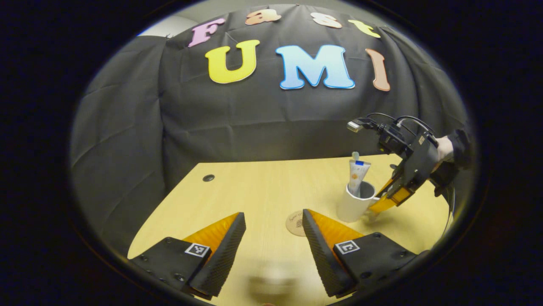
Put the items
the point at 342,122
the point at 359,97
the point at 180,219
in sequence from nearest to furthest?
1. the point at 180,219
2. the point at 359,97
3. the point at 342,122

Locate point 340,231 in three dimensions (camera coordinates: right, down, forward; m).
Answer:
(0.059, 0.073, 0.089)

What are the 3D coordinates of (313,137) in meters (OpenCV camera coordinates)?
(0.222, -0.110, 0.679)

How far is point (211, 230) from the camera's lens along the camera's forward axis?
0.313 feet

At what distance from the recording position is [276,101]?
620 millimetres

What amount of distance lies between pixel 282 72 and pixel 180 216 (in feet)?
2.744

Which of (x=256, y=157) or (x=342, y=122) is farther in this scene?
(x=256, y=157)

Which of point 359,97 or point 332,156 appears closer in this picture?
point 359,97

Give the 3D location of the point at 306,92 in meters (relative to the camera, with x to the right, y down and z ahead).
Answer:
(0.171, -0.356, 0.583)

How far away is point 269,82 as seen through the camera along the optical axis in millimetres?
578

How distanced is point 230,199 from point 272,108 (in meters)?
0.510

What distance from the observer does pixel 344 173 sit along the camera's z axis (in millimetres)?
555

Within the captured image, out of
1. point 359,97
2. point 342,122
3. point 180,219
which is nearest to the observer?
point 180,219

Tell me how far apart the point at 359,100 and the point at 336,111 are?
0.147 metres

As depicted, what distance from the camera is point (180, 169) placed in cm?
86.9

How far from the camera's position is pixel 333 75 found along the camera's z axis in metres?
0.503

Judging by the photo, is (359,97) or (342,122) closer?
(359,97)

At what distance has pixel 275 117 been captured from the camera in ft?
2.147

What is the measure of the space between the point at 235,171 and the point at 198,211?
297 millimetres

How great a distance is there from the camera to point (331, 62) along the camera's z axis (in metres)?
0.470

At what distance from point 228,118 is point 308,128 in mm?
423

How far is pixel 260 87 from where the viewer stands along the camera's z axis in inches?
23.38

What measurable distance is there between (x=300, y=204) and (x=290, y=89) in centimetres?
57.5
